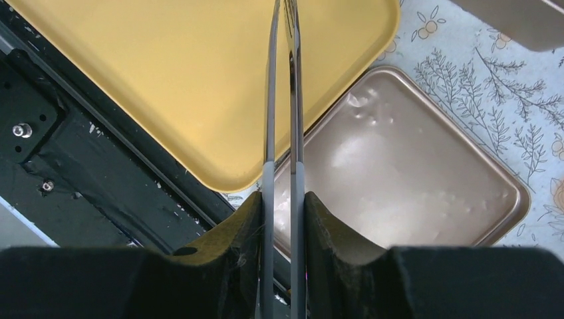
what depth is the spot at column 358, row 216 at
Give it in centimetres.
Around 26.2 centimetres.
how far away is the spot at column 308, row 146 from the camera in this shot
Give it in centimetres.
Around 25.4 centimetres.
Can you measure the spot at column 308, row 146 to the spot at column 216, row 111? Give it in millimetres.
Around 87 millimetres.
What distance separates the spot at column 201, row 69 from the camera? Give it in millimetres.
Around 248 millimetres.
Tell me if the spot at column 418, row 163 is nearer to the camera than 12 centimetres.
No.
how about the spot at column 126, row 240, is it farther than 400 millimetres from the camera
No.
